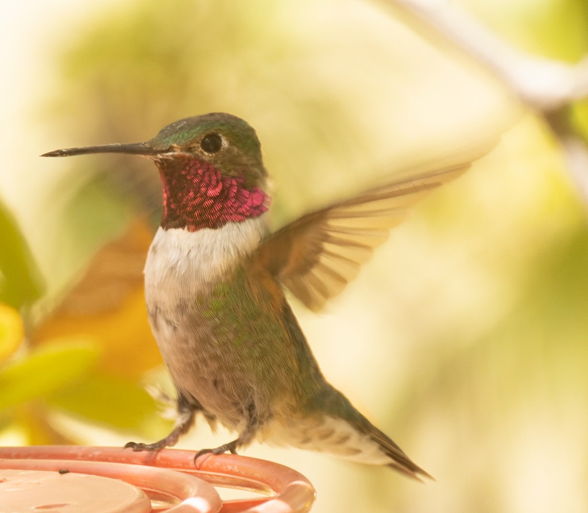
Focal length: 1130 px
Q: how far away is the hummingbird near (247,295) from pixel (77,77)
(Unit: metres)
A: 0.099
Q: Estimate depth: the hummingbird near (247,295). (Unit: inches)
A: 6.6
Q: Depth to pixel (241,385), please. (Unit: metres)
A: 0.169
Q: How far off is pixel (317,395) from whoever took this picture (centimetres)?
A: 18.7
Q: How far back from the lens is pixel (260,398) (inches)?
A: 6.7
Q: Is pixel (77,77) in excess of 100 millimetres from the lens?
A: yes
